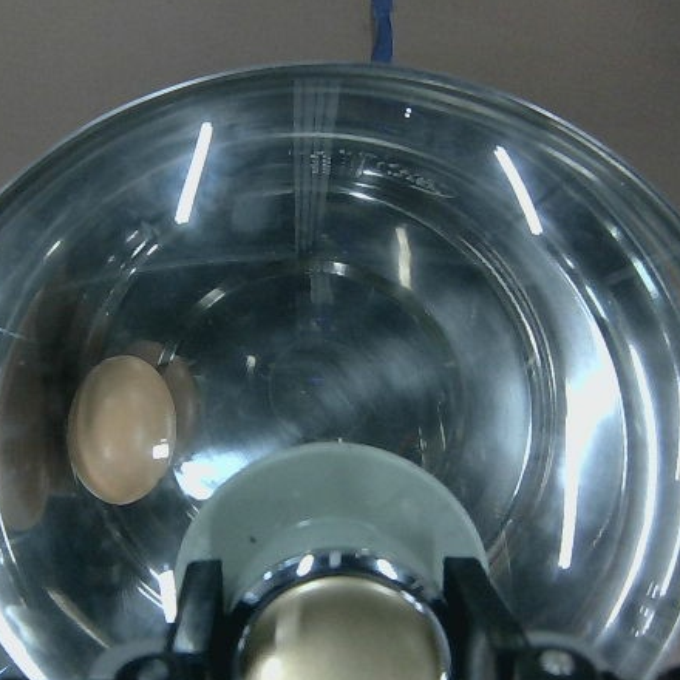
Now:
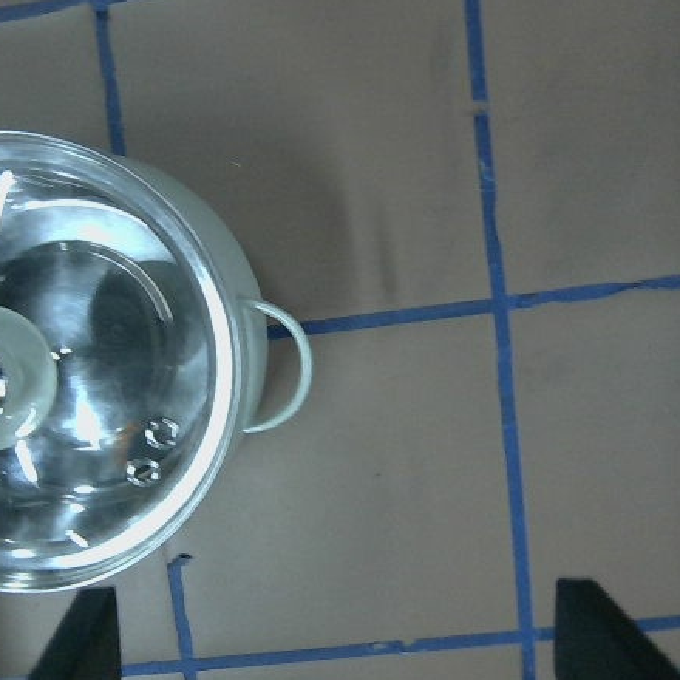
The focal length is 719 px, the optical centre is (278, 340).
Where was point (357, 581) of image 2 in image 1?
out of view
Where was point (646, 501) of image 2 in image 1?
out of view
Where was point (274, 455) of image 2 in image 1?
hidden
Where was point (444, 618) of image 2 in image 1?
out of view
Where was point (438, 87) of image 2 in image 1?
out of view
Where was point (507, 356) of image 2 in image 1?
out of view
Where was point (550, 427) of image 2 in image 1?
out of view
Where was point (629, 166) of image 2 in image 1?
out of view
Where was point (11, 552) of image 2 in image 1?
out of view
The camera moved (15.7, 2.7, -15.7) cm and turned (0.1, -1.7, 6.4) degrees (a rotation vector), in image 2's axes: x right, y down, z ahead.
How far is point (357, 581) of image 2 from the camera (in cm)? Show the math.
Match in image 1: out of view, so can't triangulate
Estimated depth ≈ 51.0 cm
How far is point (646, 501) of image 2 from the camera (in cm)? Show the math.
Match in image 1: out of view, so can't triangulate
Estimated depth ≈ 48.9 cm
